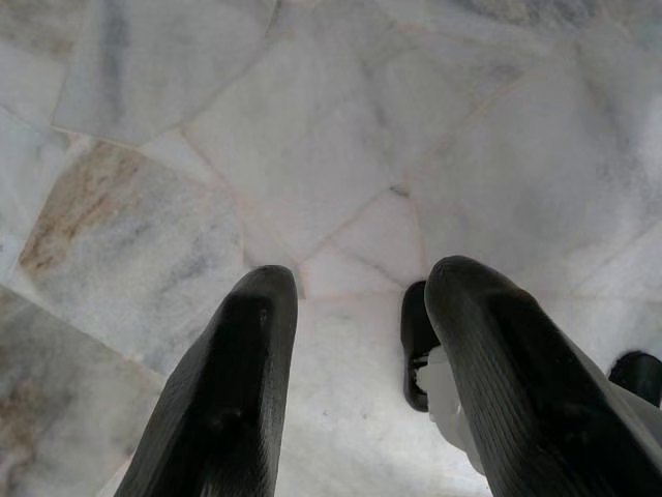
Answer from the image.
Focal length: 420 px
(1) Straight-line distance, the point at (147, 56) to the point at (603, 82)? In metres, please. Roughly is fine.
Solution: The distance is about 0.79 m.
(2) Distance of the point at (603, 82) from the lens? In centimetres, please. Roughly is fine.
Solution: It's 67 cm away.
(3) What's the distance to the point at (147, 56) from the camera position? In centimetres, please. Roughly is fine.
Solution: That's 76 cm.
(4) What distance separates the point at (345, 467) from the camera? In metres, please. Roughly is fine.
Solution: 0.68 m or so.
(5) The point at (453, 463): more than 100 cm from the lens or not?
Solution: No.
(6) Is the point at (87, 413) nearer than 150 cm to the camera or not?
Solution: Yes.
